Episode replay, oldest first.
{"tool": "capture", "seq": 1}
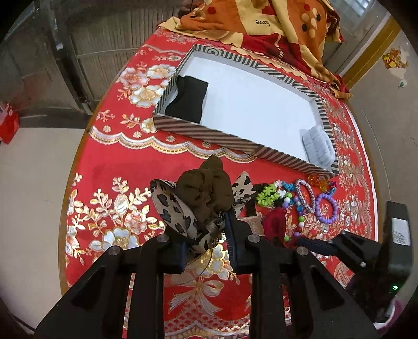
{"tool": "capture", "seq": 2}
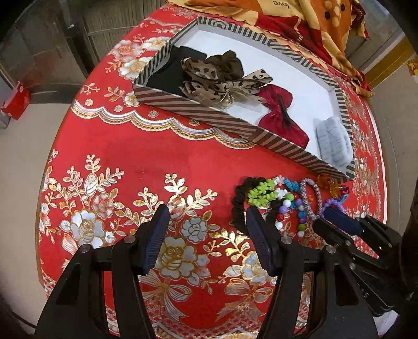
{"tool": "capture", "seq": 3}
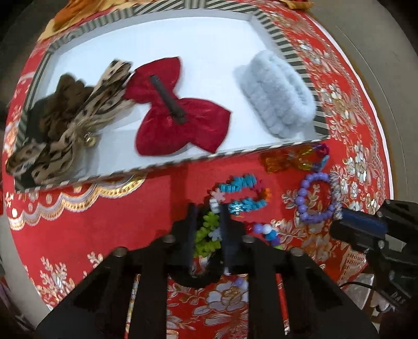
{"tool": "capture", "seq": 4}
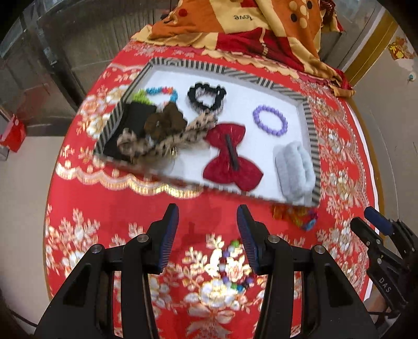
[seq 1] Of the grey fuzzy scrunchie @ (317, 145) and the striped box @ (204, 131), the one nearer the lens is the striped box.
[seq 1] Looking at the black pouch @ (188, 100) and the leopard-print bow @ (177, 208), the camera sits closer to the leopard-print bow.
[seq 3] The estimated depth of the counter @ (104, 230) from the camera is 108 millimeters.
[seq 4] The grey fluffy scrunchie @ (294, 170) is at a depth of 199 millimeters.
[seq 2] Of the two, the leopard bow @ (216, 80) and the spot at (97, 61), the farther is the spot at (97, 61).
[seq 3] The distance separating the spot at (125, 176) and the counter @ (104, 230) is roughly 51 millimeters.
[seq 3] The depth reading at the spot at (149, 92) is 108 millimeters.
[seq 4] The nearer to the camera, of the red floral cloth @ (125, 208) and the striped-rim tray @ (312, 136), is the red floral cloth.
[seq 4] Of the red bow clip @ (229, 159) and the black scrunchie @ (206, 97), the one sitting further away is the black scrunchie.
